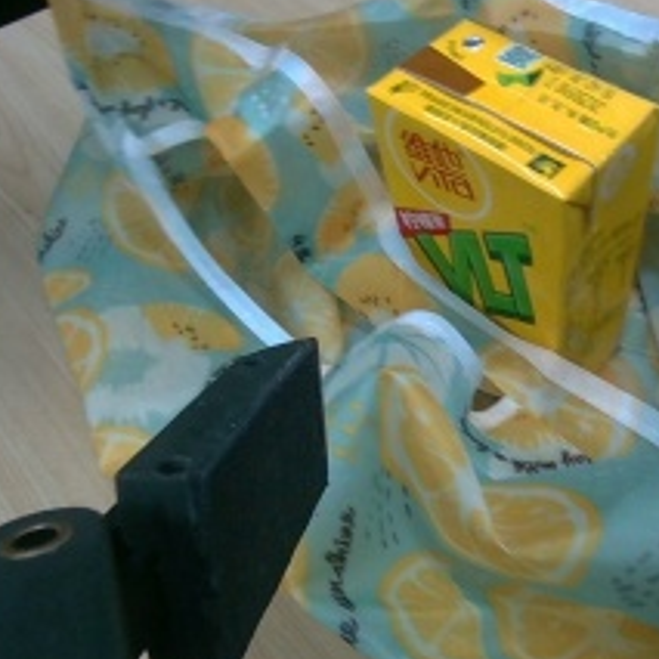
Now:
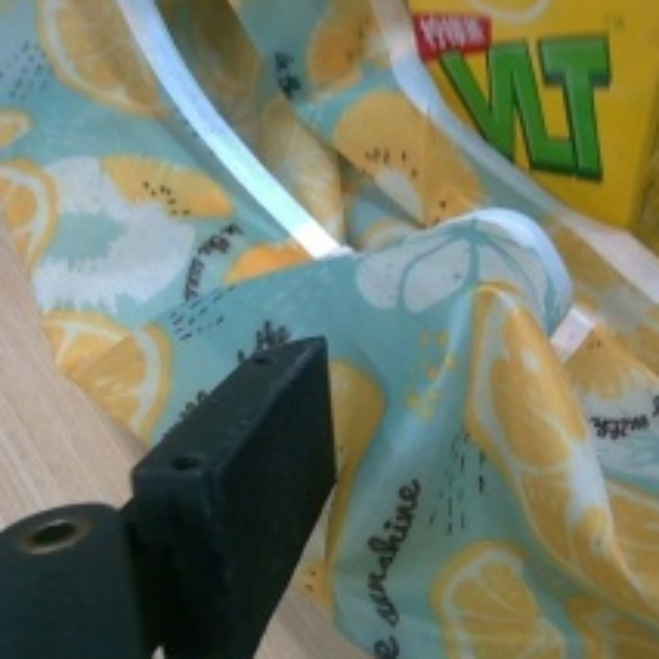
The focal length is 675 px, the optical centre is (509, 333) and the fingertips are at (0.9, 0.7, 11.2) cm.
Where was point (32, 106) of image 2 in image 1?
[93, 266]
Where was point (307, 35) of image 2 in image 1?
[316, 219]
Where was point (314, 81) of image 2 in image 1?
[320, 248]
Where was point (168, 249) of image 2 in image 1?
[189, 375]
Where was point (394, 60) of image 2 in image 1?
[380, 231]
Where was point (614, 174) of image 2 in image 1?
[542, 318]
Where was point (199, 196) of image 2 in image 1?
[215, 333]
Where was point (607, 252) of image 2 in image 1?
[538, 363]
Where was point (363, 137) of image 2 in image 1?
[358, 287]
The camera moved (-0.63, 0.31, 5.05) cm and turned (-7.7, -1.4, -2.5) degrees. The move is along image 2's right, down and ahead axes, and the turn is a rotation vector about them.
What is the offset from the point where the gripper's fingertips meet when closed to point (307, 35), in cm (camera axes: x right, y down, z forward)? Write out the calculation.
Same point in image 1: (316, 219)
Lens distortion: small
Without the rotation = (316, 219) rotated by (7.7, 1.4, 2.5) degrees = (335, 116)
Shift in y = 116 − 35 = 81 px
Pixels from centre = 116 − 333 = -217 px
Depth = (focal length × move down − pixels from centre × move ahead) ÷ shift = (675 × 0.31 − (-217) × 5.05) ÷ 81 = (209.25 − (-1095.85)) ÷ 81 = 1305.1 ÷ 81 = 16.1 cm
Right of the camera = (x − centre x) × depth ÷ focal length = (307 − 509) × 16.1 ÷ 675 = -4.8 cm
Down from the camera = (y − centre y) × depth ÷ focal length = (35 − 333) × 16.1 ÷ 675 = -7.1 cm
Offset = (right, down, depth) − fingertips = (-4.8, -7.1, 16.1) − (0.9, 0.7, 11.2) = (-5.7, -7.8, 4.9) cm
If I closed now, would that point be between the fingertips? no
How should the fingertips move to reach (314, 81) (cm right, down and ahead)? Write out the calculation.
Same point in image 1: (320, 248)
Lens distortion: small
Without the rotation = (320, 248) rotated by (7.7, 1.4, 2.5) degrees = (339, 146)
Shift in y = 146 − 81 = 65 px
Pixels from centre = 146 − 333 = -187 px
Depth = (focal length × move down − pixels from centre × move ahead) ÷ shift = (675 × 0.31 − (-187) × 5.05) ÷ 65 = (209.25 − (-944.35)) ÷ 65 = 1153.6 ÷ 65 = 17.7 cm
Right of the camera = (x − centre x) × depth ÷ focal length = (314 − 509) × 17.7 ÷ 675 = -5.1 cm
Down from the camera = (y − centre y) × depth ÷ focal length = (81 − 333) × 17.7 ÷ 675 = -6.6 cm
Offset = (right, down, depth) − fingertips = (-5.1, -6.6, 17.7) − (0.9, 0.7, 11.2) = (-6.0, -7.3, 6.5) cm
If I closed now, would that point be between the fingertips? no
